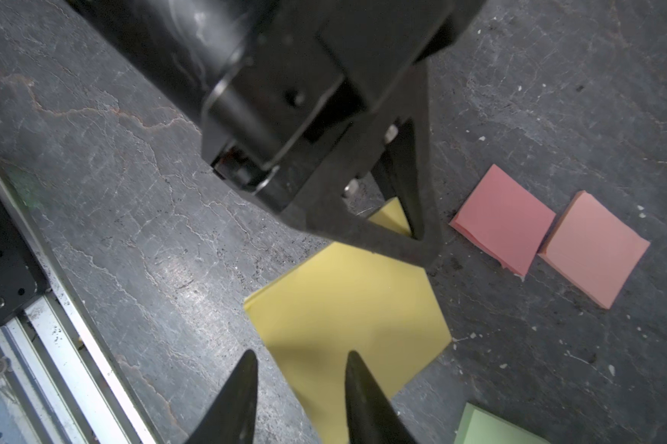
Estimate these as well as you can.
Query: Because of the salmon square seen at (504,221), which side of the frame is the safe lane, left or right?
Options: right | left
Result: left
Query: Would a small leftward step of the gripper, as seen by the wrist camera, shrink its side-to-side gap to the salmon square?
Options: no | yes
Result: no
